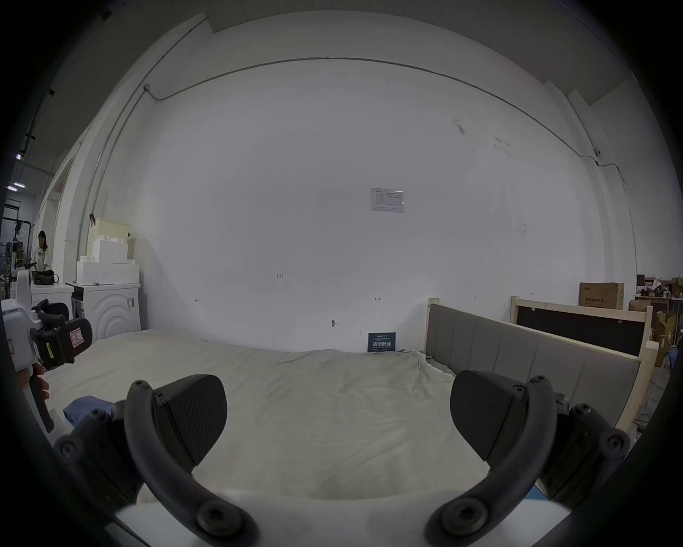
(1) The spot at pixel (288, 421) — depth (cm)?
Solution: 50.9cm
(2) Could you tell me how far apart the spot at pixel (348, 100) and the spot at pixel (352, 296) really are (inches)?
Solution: 61.5in
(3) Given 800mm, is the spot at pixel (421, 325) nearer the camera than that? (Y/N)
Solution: N
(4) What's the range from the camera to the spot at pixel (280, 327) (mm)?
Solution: 1212mm
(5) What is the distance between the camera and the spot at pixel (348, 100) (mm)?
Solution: 1259mm
